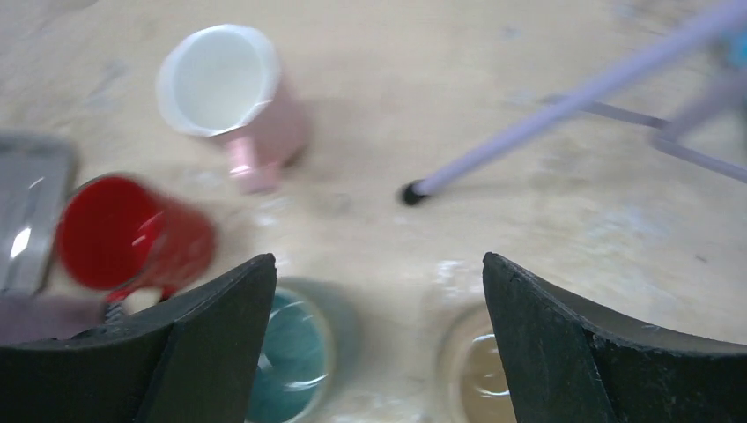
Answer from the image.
[request] How far do the fingertips need to slide left or right to match up with the red mug at (136, 237)? Report lengths in inches.
[reply] left 8.7
[request] What's the along-axis gap between the gripper tips and the red mug at (136, 237)? Report lengths in inches.
[reply] 5.5
